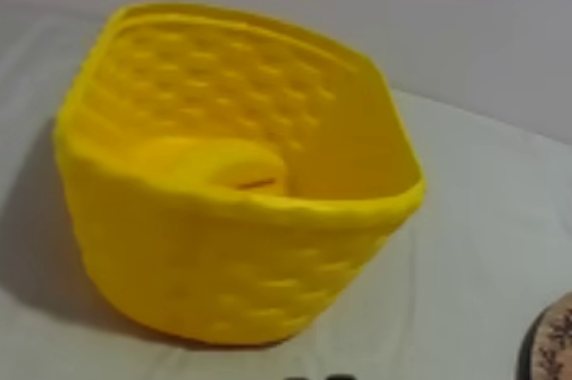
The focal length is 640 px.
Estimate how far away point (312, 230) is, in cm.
29.6
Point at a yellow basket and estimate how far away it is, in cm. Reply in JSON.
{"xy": [220, 261], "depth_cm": 30.5}
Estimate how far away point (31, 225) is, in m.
0.402
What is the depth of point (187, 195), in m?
0.272
